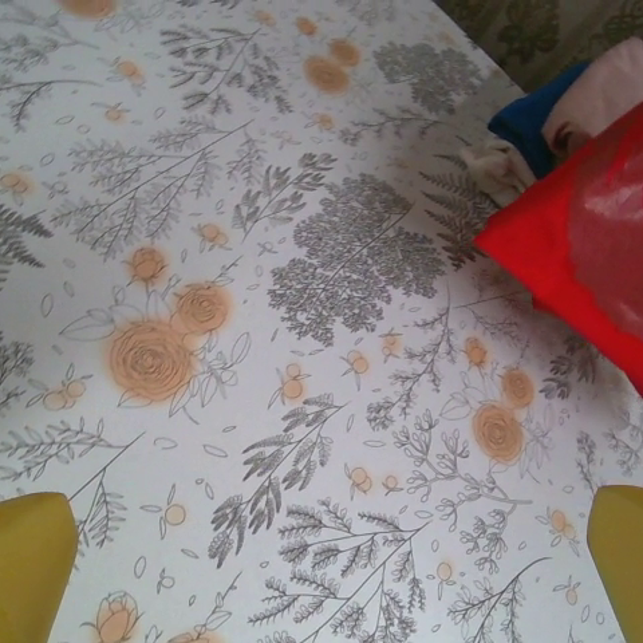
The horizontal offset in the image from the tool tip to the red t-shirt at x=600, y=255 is 0.146 m to the right.
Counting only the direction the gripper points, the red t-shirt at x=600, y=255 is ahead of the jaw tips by 0.198 m.
